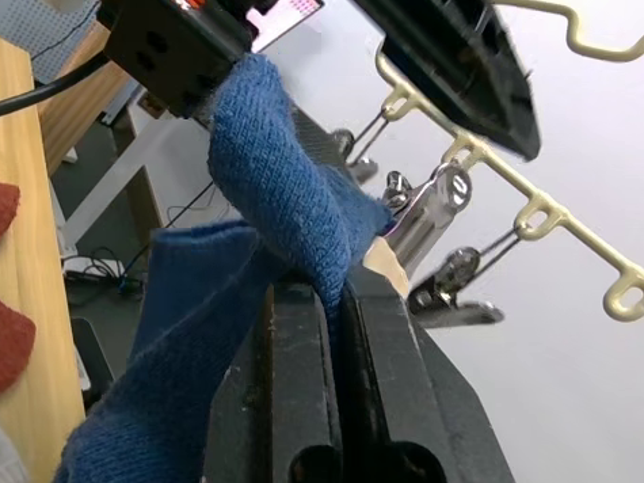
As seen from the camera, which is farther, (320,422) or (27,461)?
(27,461)

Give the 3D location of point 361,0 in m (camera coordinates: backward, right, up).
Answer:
(-0.123, 0.009, 0.056)

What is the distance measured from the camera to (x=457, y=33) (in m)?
0.12

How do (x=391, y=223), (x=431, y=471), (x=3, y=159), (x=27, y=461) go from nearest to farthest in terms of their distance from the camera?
(x=431, y=471) → (x=391, y=223) → (x=27, y=461) → (x=3, y=159)

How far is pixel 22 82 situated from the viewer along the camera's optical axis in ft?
1.50

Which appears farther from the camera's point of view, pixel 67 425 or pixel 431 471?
pixel 67 425

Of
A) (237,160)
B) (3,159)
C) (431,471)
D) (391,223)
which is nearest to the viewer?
(431,471)

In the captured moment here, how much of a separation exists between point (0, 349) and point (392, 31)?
0.27 m

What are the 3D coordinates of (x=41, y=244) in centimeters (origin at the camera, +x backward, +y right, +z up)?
(-35.2, -19.5, -0.3)

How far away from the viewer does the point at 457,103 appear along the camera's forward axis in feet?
0.43

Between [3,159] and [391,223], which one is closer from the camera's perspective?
[391,223]

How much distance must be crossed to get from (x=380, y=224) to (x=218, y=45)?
61 millimetres

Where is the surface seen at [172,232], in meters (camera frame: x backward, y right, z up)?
(-0.164, -0.047, 0.003)

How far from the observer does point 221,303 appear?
10.6 cm

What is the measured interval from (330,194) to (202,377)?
1.68 inches

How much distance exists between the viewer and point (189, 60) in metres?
0.14

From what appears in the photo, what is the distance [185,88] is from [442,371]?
0.11 m

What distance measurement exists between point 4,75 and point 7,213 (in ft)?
0.63

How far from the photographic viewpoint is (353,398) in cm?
7.2

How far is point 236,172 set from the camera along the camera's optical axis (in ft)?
0.30

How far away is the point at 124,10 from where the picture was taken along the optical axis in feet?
0.43

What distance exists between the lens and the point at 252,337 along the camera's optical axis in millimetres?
78
